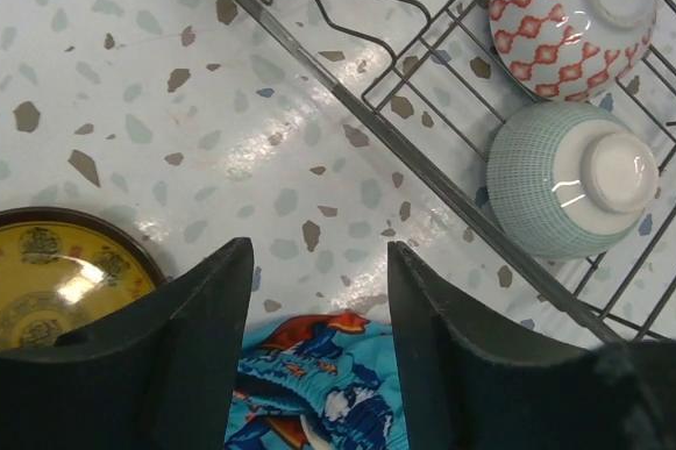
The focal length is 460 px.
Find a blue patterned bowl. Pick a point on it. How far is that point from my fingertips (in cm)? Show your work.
Where the fingertips would meet: at (318, 249), depth ≈ 14.8 cm
Blue patterned bowl: at (570, 176), depth ≈ 27.0 cm
Forward = object depth - fingertip depth = 27.0 - 14.8 = 12.2 cm
Right of the fingertips ≈ 14.4 cm
Down from the fingertips ≈ -2.3 cm
Total distance = sqrt(forward^2 + right^2 + down^2) = sqrt(12.2^2 + 14.4^2 + (-2.3)^2) = 19.0 cm
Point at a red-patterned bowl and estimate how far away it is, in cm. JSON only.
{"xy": [573, 8], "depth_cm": 27.8}
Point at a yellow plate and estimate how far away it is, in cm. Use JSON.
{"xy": [48, 270], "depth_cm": 26.6}
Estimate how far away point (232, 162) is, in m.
0.298
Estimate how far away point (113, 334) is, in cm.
7.4
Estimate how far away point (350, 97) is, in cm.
19.6
